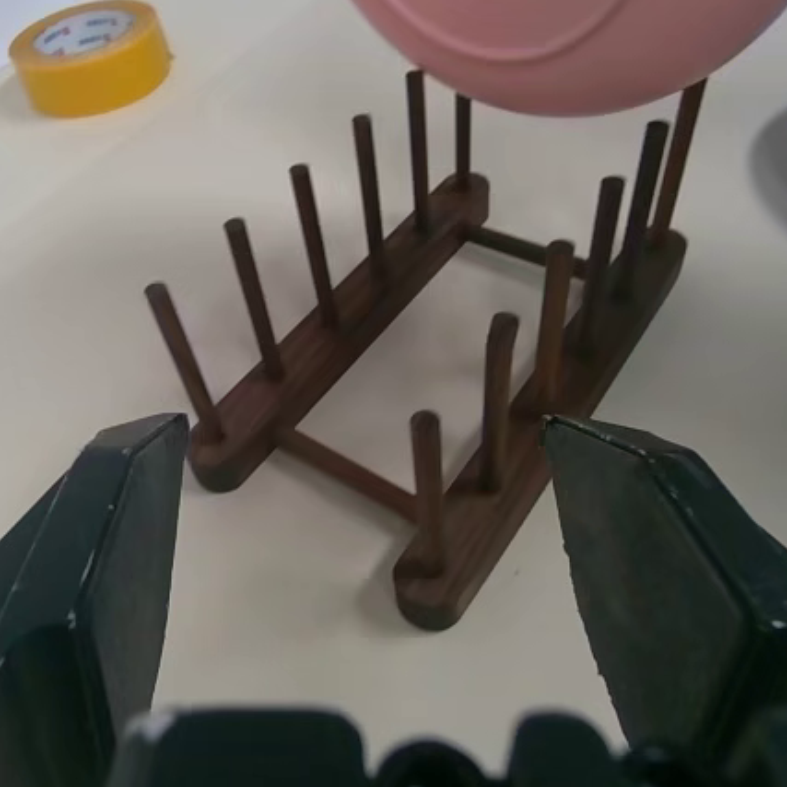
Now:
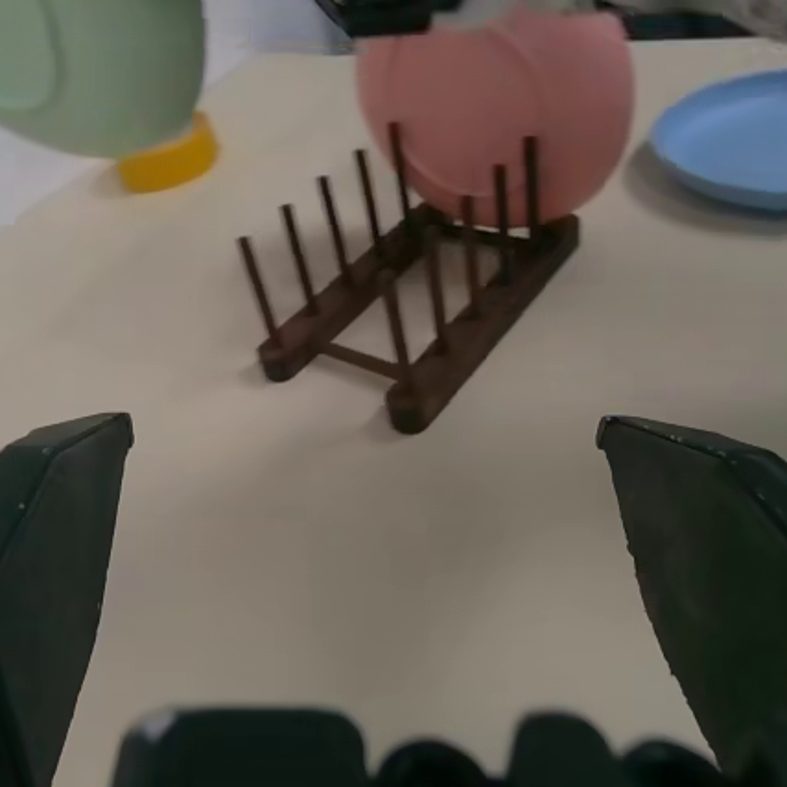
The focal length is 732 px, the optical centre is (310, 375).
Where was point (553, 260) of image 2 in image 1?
[645, 307]
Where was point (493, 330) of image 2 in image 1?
hidden
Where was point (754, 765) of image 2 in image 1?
on the gripper
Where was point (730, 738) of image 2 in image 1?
on the gripper
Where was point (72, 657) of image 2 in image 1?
on the gripper
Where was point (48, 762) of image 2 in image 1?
on the gripper
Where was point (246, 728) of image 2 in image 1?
on the gripper
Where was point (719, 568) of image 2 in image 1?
on the gripper
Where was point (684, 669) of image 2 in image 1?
on the gripper
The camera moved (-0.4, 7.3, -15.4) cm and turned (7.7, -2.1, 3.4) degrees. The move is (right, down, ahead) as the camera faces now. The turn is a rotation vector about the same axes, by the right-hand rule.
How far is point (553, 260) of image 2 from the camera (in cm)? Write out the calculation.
Match in image 1: (645, 307)
Lens distortion: small
With the camera's turn undone = (645, 307) rotated by (-7.7, 2.1, -3.4) degrees = (674, 384)
Shift in y = 384 − 260 = 124 px
Pixels from centre = 384 − 375 = 9 px
Depth = (focal length × move down − pixels from centre × move ahead) ÷ shift = (732 × 7.3 − 9 × (-15.4)) ÷ 124 = (5343.6 − (-138.6)) ÷ 124 = 5482.2 ÷ 124 = 44.2 cm
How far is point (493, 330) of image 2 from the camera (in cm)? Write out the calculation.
Match in image 1: hidden, so can't triangulate
Estimated depth ≈ 39.5 cm
